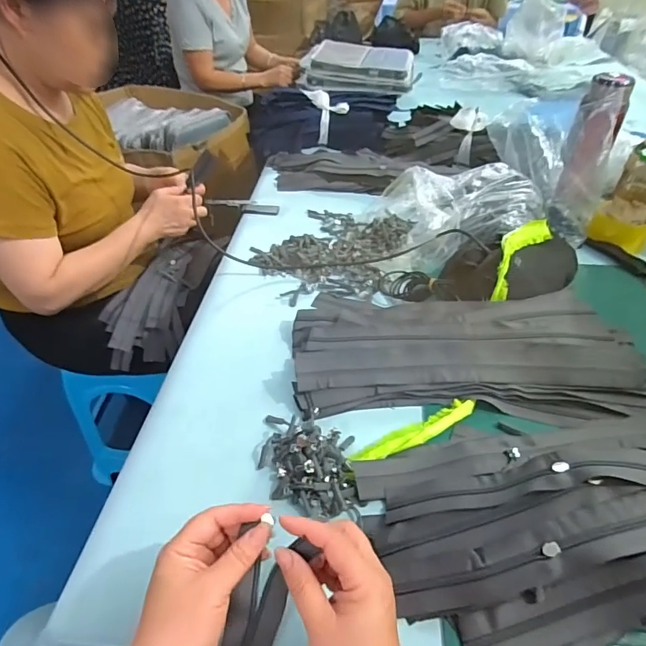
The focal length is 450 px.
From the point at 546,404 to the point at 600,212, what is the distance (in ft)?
1.47

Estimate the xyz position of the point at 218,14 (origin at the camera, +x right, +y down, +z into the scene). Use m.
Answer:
(-0.361, -1.068, 1.544)

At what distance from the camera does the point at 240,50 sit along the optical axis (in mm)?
1650

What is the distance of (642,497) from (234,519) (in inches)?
13.25

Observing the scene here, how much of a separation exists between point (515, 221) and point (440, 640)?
572 mm

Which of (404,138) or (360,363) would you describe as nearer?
(360,363)

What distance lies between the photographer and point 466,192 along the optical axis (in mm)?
728

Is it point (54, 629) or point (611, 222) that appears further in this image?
point (611, 222)

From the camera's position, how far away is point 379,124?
3.553ft

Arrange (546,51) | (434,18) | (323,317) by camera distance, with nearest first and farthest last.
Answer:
1. (323,317)
2. (546,51)
3. (434,18)

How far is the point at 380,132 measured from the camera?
3.584 feet

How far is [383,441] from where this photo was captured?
1.611 ft

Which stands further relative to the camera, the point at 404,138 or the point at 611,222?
the point at 404,138

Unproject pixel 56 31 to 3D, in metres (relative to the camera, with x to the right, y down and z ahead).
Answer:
(-0.383, -0.420, 0.642)

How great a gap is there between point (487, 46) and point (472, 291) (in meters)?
1.37

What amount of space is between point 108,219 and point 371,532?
0.72 metres

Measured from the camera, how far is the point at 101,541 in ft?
1.37

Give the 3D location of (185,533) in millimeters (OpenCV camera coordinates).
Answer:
(-103, 157, 333)

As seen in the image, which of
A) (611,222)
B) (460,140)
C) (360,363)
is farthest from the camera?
(460,140)

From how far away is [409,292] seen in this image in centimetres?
68.0

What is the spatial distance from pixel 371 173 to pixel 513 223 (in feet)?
1.16

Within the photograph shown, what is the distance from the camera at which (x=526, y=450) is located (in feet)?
1.55

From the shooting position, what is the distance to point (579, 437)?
1.636 feet
